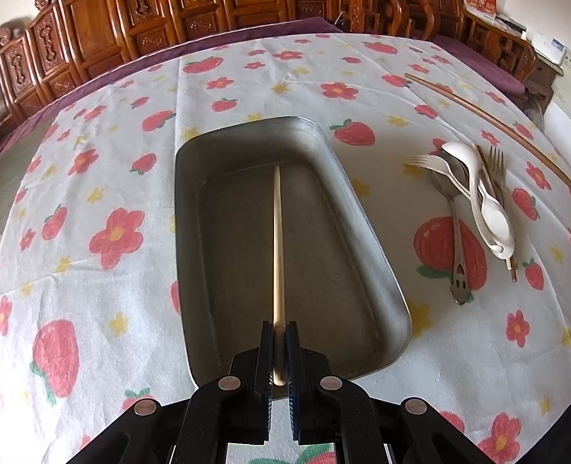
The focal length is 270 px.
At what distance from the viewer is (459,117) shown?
332 millimetres

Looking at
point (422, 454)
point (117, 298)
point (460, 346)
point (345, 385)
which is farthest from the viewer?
point (117, 298)

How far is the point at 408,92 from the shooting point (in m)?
0.363

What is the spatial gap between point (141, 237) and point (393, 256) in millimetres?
226

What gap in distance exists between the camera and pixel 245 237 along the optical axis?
22.4cm

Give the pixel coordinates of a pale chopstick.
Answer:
(277,245)

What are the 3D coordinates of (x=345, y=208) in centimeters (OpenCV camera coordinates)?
(4.5, -1.8, 20.1)

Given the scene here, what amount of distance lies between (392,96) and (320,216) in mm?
262

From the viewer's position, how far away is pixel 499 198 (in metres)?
0.245

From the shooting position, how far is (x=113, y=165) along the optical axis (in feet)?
0.966

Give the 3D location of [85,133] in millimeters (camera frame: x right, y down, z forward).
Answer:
(-342, -182, 357)

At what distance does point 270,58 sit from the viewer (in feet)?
1.421

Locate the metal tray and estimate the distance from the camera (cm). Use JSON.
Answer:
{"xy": [369, 245], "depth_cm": 17.0}

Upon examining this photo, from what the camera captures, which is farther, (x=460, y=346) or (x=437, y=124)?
(x=437, y=124)

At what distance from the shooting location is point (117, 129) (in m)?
0.344

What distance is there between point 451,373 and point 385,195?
0.168 metres

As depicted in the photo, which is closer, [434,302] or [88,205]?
[434,302]

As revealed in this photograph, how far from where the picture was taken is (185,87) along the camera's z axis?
38.9 centimetres

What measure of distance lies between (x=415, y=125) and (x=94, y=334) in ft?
1.406
